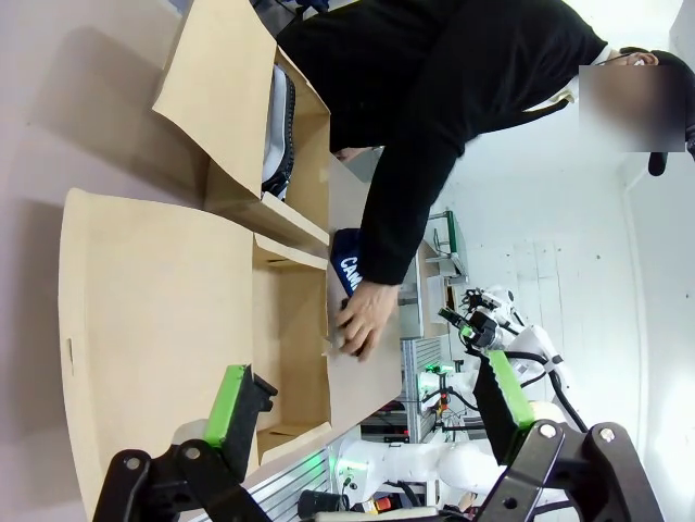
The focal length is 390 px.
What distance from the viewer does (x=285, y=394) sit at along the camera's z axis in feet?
1.85

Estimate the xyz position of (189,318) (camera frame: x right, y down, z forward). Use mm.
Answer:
(-132, 43, 310)

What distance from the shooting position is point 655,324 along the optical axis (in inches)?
104.94

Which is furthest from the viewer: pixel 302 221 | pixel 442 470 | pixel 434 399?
pixel 434 399

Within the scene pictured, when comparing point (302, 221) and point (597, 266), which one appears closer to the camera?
point (302, 221)

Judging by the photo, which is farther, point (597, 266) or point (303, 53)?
point (597, 266)

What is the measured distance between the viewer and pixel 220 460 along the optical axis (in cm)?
8.9

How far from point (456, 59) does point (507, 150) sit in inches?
120.13

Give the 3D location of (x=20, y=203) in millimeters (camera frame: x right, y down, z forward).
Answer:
(-266, -51, 237)

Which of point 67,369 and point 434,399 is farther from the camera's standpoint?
point 434,399

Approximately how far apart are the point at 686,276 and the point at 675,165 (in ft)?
2.95

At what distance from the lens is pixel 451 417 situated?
2540 mm

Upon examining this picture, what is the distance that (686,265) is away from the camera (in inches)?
89.01

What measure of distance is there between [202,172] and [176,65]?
20.1 cm

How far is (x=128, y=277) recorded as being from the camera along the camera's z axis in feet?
0.87

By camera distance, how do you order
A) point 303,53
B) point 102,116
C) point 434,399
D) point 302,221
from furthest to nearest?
1. point 434,399
2. point 303,53
3. point 302,221
4. point 102,116

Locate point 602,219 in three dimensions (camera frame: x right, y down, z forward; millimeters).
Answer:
(2409, -449, 3164)

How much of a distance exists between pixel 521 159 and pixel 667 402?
8.440ft

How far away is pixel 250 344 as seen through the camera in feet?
1.25

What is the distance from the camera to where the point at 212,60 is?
1.046 feet

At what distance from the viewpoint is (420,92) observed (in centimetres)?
58.6

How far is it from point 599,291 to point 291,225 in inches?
137.78

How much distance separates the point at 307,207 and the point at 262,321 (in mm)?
184
